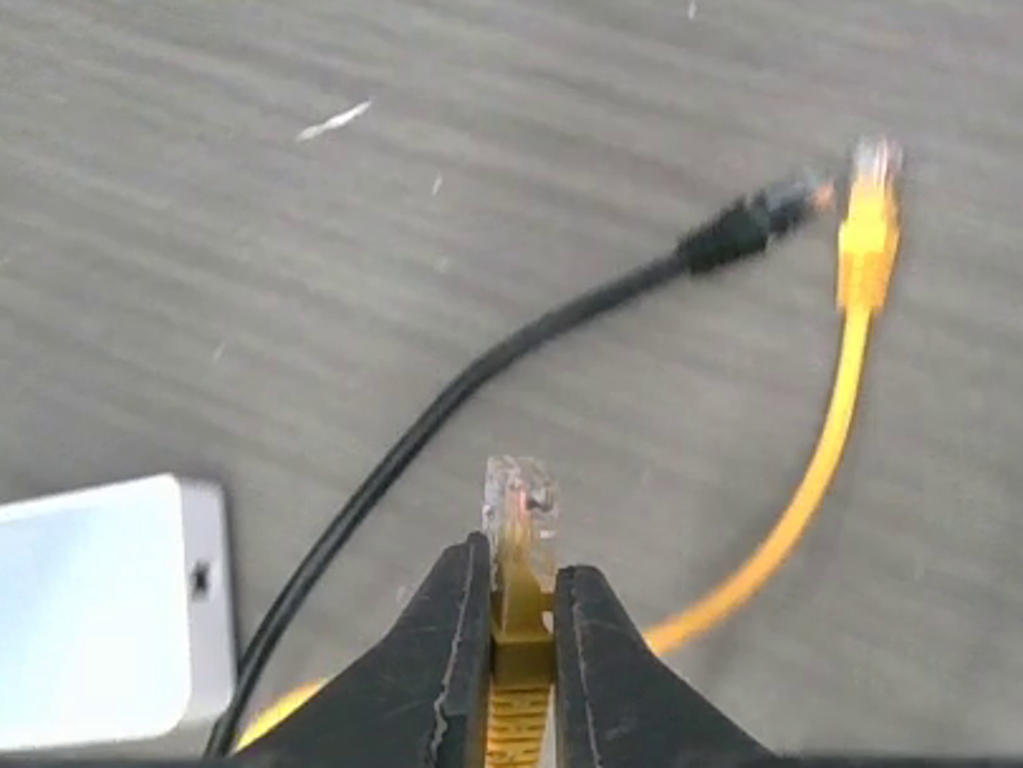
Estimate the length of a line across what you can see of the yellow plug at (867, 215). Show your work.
True size ≈ 4.6 cm
Edges: (865, 311), (870, 140)
Apparent size = √((870 − 865)² + (311 − 140)²) = 171 px
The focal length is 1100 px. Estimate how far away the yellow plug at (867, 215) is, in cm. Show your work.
Distance from the camera = focal length × true size / apparent size = 1100 × 4.6 / 171 = 29.6 cm
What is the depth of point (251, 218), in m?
0.343
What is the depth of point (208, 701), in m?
0.313
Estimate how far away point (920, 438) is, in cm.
28.0
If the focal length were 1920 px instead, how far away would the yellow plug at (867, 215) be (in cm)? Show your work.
Distance from the camera = focal length × true size / apparent size = 1920 × 4.6 / 171 = 51.6 cm
